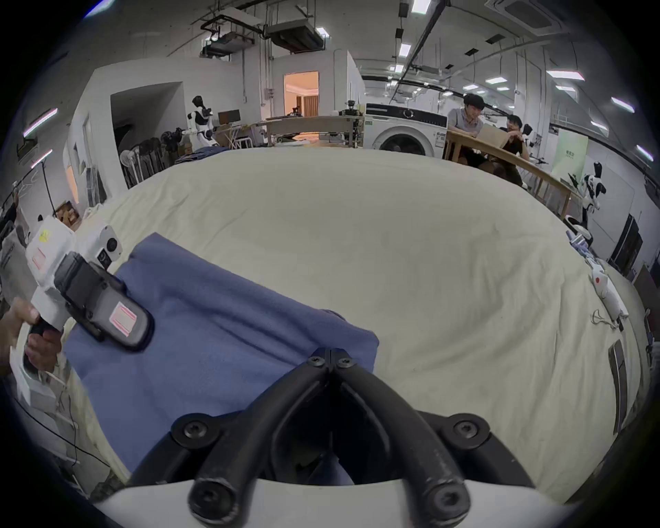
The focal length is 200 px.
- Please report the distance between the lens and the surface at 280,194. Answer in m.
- 0.316 m
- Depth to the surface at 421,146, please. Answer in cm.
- 111.8 cm
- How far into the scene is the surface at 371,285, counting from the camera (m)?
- 0.163 m
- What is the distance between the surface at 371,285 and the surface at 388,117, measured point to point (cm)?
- 136.7 cm
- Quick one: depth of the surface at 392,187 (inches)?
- 14.0 in
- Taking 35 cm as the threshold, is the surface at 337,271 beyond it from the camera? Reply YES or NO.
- NO
